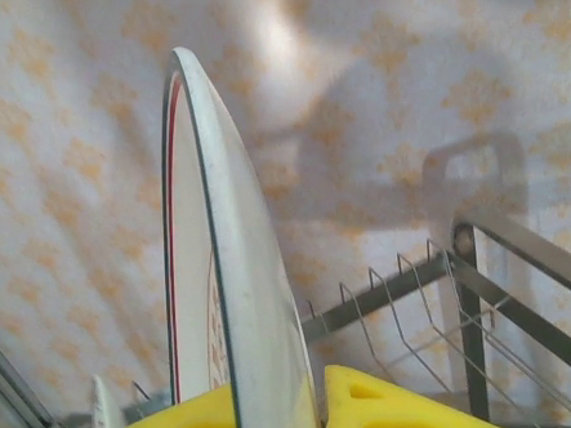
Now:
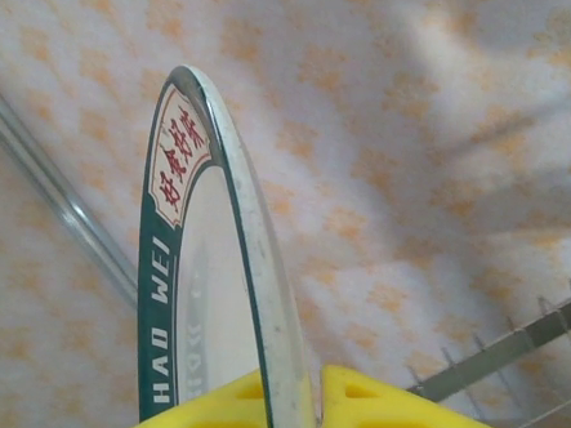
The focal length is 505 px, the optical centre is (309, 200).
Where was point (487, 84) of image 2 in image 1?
[313, 73]
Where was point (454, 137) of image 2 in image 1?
[277, 120]
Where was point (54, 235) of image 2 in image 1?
out of view
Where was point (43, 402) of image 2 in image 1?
out of view
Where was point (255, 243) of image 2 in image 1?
moved
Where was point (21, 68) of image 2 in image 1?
out of view
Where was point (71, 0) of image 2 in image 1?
out of view
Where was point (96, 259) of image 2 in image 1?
out of view
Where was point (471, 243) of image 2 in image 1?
[283, 227]
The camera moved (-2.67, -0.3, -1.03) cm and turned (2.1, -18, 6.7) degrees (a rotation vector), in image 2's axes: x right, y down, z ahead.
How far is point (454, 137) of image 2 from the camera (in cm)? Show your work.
In image 1: (277, 120)
Lens distortion: small
With the camera's turn undone = (277, 120) rotated by (-2.1, 18, -6.7) degrees = (429, 132)
Disparity in x = 429 - 454 = -25 px
Pixels from centre = 429 - 309 = 120 px
Depth = (focal length · move right - pixels from centre · move ahead) / disparity = (505 · (-2.67) - 120 · (-1.03)) / (-25) = (-1348.35 - (-123.6)) / (-25) = -1224.75 / (-25) = 49.0 cm
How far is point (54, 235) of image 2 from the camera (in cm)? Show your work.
In image 1: out of view, so can't triangulate
Estimated depth ≈ 77.9 cm
